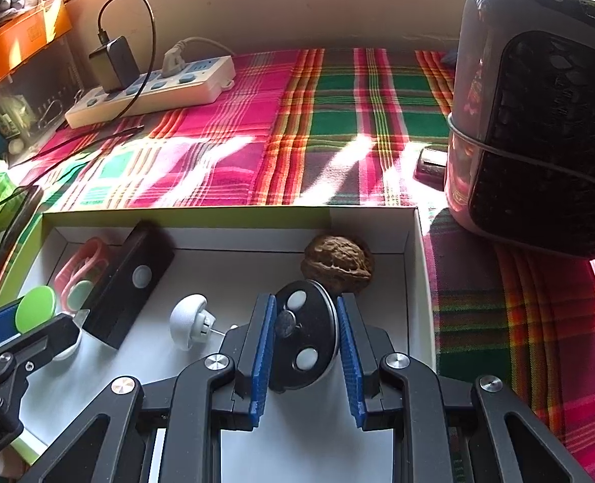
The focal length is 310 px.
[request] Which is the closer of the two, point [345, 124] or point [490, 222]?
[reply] point [490, 222]
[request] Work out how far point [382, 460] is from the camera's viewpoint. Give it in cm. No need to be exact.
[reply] approximately 10cm
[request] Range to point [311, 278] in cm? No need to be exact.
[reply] approximately 13cm
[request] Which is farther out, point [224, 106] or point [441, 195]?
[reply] point [224, 106]
